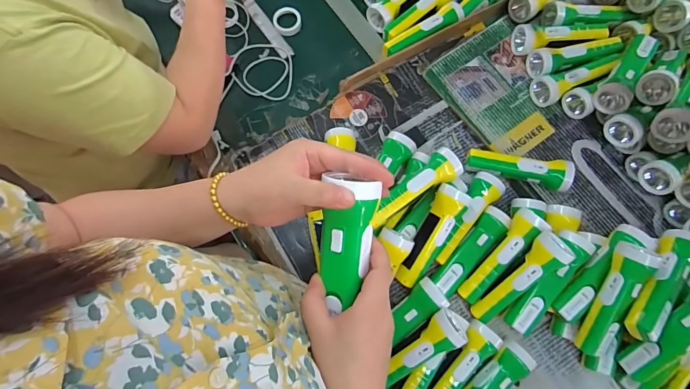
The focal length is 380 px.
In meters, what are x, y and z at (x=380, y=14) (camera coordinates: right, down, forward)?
(0.070, -0.354, 0.757)

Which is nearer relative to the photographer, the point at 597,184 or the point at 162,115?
the point at 162,115

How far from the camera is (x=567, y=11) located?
73.8cm

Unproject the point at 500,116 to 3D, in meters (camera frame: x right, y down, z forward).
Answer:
(0.293, -0.147, 0.723)

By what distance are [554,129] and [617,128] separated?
99mm

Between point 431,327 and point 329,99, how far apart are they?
44.2 centimetres

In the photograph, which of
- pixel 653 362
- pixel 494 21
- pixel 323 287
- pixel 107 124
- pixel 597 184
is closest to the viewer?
pixel 323 287

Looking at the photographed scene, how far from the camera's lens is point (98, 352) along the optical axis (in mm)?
202

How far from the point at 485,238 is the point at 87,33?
0.609 m

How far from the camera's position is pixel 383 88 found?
73.2 cm

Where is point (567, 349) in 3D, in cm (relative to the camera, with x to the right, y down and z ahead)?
(36.4, 25.3, 63.0)

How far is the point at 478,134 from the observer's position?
716 millimetres

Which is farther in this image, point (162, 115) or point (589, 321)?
point (589, 321)

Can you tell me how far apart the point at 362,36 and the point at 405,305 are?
0.527m

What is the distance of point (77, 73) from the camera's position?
412 millimetres

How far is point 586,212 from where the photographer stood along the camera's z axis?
2.222 ft

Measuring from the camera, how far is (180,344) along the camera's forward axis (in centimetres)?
23.0

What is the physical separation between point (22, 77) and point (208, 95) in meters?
0.217

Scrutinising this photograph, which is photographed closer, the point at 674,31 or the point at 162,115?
the point at 162,115

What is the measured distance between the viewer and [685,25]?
69.8cm

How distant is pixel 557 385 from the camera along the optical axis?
2.018 feet

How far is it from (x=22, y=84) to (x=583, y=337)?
765 mm

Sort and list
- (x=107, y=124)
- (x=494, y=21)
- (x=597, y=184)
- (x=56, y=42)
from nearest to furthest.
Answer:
(x=56, y=42) → (x=107, y=124) → (x=597, y=184) → (x=494, y=21)
